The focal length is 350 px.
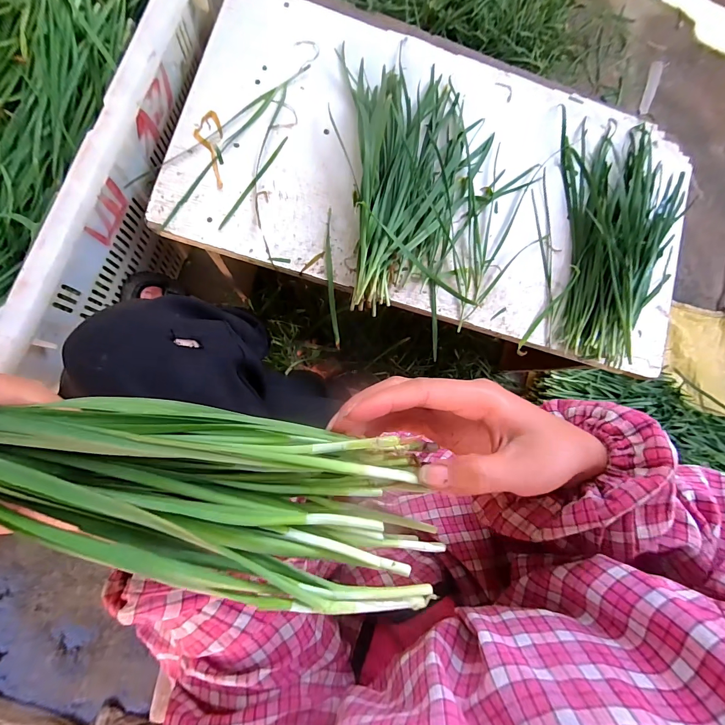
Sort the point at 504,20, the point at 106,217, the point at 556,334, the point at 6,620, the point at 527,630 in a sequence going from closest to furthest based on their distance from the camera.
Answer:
the point at 527,630 → the point at 106,217 → the point at 556,334 → the point at 6,620 → the point at 504,20

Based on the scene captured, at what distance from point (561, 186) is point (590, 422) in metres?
0.43

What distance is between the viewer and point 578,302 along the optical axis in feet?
1.56

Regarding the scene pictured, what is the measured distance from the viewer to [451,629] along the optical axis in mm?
207

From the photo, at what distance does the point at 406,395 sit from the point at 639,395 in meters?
0.79

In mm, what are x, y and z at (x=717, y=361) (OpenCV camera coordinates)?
(805, -2, 802)

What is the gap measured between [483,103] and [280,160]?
29.6 cm

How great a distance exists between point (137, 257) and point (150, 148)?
0.14 m

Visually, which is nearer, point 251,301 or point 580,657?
point 580,657

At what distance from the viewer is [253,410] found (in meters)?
0.27

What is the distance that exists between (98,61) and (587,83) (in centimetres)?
99.6

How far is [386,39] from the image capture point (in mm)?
485

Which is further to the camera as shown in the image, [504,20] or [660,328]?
[504,20]

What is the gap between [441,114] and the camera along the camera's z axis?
490 mm

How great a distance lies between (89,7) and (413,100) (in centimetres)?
39.4

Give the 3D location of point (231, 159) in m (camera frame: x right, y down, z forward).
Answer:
(-0.167, -0.258, 0.450)

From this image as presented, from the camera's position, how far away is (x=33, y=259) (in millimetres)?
342

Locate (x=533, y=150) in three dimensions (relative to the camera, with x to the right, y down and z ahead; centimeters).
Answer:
(24.5, -30.2, 50.6)

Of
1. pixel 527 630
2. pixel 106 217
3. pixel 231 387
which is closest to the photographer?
pixel 527 630

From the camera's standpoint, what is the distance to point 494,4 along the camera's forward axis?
73.7 centimetres

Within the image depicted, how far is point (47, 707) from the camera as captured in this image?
57.1 centimetres

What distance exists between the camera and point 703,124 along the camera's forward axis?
856 mm

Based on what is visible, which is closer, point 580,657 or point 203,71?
point 580,657
